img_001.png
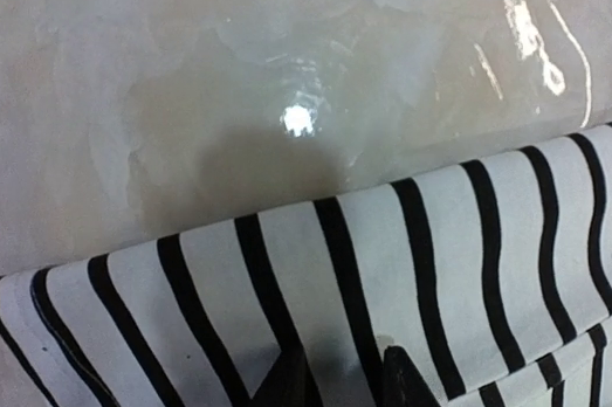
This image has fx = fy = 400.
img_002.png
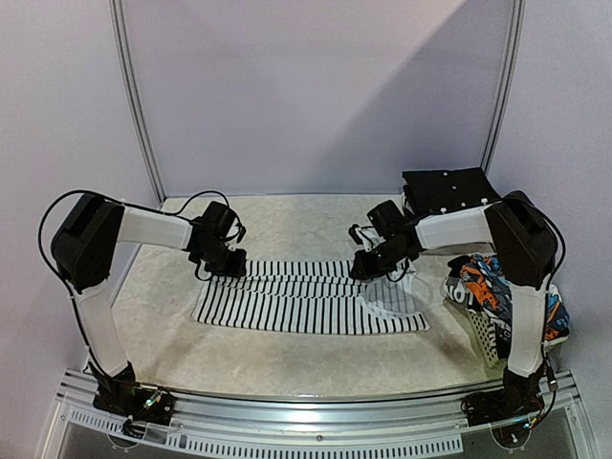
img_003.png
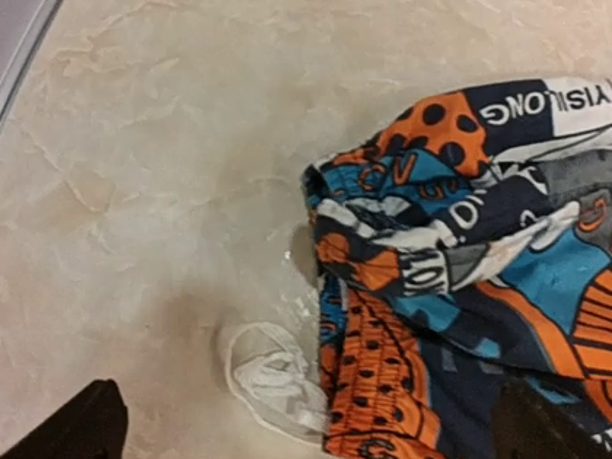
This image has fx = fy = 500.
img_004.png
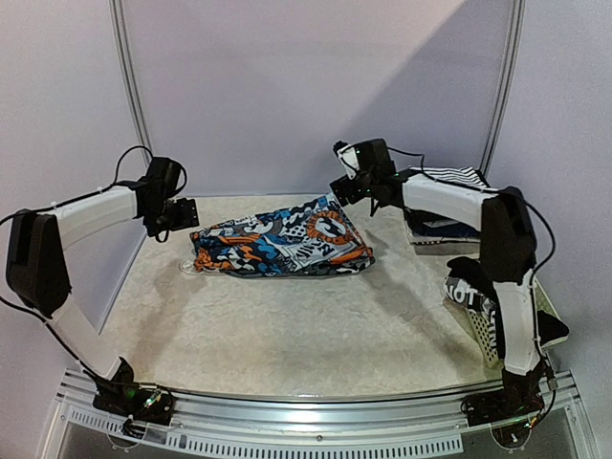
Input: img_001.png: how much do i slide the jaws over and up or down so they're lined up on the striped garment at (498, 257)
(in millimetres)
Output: right by 40, up by 24
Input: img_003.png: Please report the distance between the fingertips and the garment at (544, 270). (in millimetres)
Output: 149
